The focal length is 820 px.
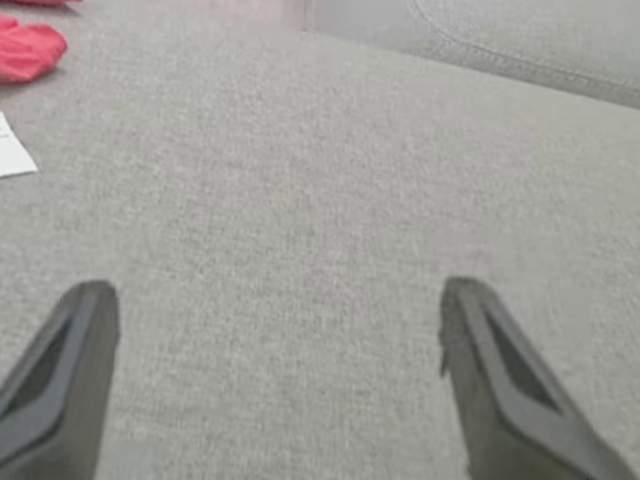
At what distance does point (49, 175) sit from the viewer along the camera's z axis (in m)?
0.273

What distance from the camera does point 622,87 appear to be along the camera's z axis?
66.1 cm

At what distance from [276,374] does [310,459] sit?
0.028m

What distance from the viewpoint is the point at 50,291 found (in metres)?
0.231

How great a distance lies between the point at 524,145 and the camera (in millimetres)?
385

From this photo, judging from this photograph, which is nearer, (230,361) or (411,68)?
(230,361)

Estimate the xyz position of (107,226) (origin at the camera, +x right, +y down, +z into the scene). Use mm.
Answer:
(-69, -4, 259)

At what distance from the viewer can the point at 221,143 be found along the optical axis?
31.5 centimetres

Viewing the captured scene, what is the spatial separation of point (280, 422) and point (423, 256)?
95 mm

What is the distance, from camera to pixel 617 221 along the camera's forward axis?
342mm

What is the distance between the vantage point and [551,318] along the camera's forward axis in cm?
27.8

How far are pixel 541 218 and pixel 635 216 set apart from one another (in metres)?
0.049

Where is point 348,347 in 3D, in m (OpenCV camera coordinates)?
(0.008, 0.032, 0.243)

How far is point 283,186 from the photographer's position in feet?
0.989

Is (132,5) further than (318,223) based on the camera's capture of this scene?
Yes

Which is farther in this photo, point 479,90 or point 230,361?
point 479,90

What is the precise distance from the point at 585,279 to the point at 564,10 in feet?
1.529

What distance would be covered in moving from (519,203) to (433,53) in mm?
368

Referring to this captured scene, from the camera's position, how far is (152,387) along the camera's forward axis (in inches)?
8.44

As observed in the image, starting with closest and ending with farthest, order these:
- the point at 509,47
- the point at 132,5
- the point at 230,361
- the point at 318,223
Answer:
the point at 230,361, the point at 318,223, the point at 132,5, the point at 509,47

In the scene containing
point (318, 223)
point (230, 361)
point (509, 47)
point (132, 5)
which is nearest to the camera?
point (230, 361)

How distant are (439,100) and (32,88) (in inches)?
7.79

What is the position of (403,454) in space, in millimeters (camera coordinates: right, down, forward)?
(22, 57, 218)
